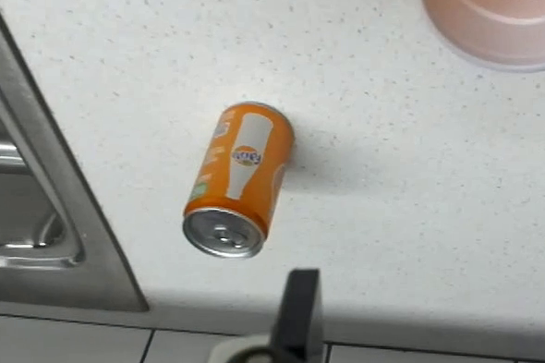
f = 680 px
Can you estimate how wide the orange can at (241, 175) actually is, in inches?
2.2in
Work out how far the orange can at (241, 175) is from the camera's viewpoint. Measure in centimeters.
45.7cm
